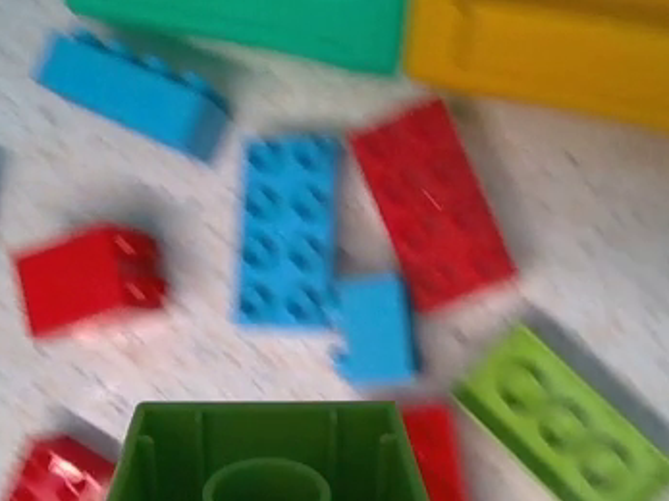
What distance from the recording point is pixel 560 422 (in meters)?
0.234

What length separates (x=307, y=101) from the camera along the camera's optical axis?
0.269 metres

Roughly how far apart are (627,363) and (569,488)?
0.140 feet

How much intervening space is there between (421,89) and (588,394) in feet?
0.368

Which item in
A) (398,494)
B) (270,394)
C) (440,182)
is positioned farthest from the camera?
(270,394)

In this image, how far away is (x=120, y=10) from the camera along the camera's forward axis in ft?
0.830

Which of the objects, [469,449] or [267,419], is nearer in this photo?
[267,419]

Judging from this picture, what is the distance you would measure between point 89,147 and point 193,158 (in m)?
0.050

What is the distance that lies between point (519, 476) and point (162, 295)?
0.133 m

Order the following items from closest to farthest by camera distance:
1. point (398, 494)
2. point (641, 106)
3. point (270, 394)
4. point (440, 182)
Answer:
1. point (398, 494)
2. point (641, 106)
3. point (440, 182)
4. point (270, 394)

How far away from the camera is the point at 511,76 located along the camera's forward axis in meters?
0.223

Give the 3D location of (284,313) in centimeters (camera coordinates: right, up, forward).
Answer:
(-1.6, -2.0, 23.9)

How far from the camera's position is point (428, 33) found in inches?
8.71

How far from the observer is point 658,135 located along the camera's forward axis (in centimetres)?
24.6

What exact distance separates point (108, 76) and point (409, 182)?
10.6cm

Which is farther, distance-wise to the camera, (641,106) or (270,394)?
(270,394)

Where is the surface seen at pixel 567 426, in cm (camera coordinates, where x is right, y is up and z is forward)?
(7.0, -5.3, 23.3)

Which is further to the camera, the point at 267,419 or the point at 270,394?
the point at 270,394

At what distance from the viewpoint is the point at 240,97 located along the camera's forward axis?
0.274 meters

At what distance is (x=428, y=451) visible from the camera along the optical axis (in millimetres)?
227

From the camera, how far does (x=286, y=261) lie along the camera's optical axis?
24.1 centimetres

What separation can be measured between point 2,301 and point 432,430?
0.172 meters

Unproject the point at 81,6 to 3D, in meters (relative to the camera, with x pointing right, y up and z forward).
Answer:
(-0.087, 0.084, 0.256)
